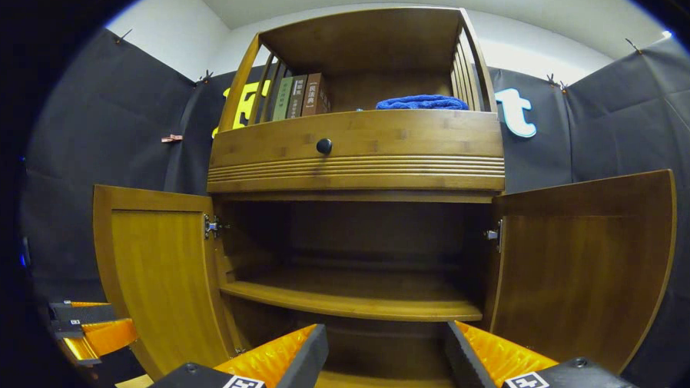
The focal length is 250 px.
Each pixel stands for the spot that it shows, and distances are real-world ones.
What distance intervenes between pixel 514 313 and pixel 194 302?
21.56 inches

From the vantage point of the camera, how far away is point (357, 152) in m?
0.39

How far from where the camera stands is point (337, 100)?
2.851 ft

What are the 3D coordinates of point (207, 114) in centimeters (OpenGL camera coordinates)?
(-70.1, 46.1, -103.5)

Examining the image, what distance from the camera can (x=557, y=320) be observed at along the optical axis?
14.0cm

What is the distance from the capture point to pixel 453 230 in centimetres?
73.5

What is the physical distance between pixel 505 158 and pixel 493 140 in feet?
2.23

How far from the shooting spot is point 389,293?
0.49 meters

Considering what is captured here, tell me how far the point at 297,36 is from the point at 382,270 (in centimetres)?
89.0

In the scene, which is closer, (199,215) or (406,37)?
(199,215)

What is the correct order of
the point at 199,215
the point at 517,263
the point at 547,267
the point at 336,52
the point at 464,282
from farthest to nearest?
the point at 336,52 → the point at 464,282 → the point at 199,215 → the point at 517,263 → the point at 547,267

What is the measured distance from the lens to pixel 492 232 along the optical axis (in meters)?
0.33

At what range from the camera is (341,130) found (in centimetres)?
40.2

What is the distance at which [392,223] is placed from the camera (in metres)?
0.79

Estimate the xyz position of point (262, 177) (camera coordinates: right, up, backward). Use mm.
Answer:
(-149, 36, -425)

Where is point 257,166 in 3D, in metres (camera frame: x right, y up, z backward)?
(-0.161, 0.059, -0.432)

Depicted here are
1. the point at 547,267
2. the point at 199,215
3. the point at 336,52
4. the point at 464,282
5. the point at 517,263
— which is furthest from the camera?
the point at 336,52

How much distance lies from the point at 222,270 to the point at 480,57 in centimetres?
75.9

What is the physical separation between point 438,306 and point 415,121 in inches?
14.86

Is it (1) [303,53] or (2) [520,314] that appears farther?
(1) [303,53]

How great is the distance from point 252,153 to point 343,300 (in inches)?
14.41

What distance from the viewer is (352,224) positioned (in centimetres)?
81.4

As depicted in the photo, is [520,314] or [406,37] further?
[406,37]
